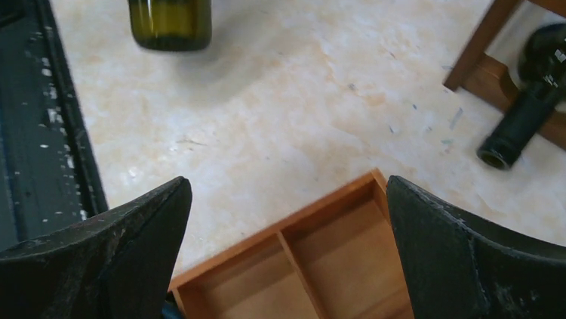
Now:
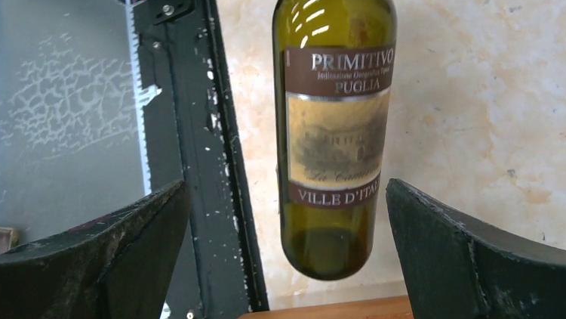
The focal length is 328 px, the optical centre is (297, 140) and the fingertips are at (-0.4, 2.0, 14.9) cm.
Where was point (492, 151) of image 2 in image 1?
[332, 74]
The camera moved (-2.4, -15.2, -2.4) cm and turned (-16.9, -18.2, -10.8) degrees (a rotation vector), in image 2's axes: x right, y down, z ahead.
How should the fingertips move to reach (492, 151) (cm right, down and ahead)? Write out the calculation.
Same point in image 1: (332, 74)
Lens distortion: small
Without the rotation = (332, 74) rotated by (16.9, 18.2, 10.8) degrees = (482, -29)
Disparity in y = -29 - 151 = -180 px
Pixels from centre = -29 - 140 = -169 px
Depth = (focal length × move down - pixels from centre × move ahead) / disparity = (328 × (-15.2) - (-169) × (-2.4)) / (-180) = (-4985.6 - 405.6) / (-180) = -5391.2 / (-180) = 30.0 cm
Right of the camera ≈ 18.0 cm
Down from the camera ≈ 1.0 cm
Offset = (right, down, depth) - fingertips = (18.0, 1.0, 30.0) - (-0.4, 2.0, 14.9) = (18.4, -1.0, 15.1) cm
Between the fingers? no
